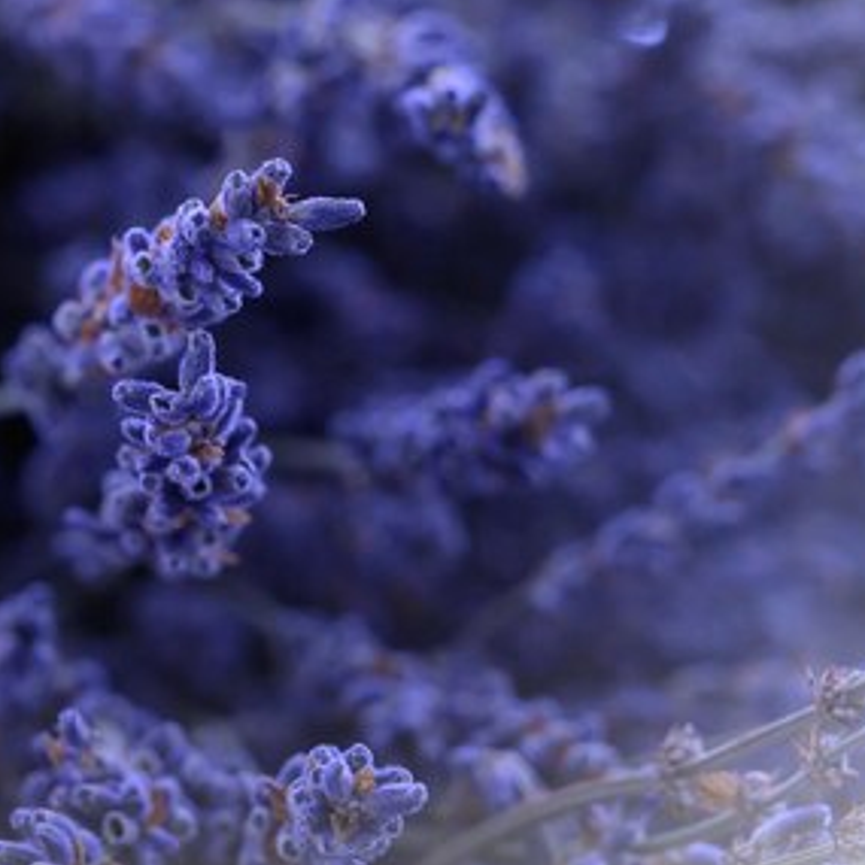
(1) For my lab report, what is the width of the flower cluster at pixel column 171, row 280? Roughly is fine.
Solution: Approximately 1cm
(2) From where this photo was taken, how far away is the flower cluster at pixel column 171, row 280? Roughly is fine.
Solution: Approximately 28cm
